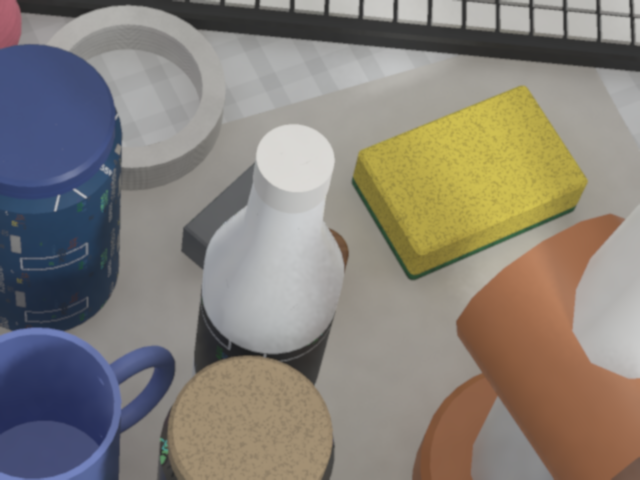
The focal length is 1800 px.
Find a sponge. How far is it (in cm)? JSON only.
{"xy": [467, 181], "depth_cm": 92.6}
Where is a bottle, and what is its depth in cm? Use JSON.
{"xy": [274, 262], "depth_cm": 73.1}
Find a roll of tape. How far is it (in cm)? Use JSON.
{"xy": [175, 49], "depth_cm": 96.5}
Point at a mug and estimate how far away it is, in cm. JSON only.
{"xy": [69, 404], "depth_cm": 84.6}
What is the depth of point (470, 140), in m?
0.937
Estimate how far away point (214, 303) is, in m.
0.765
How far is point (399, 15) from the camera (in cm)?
98.8
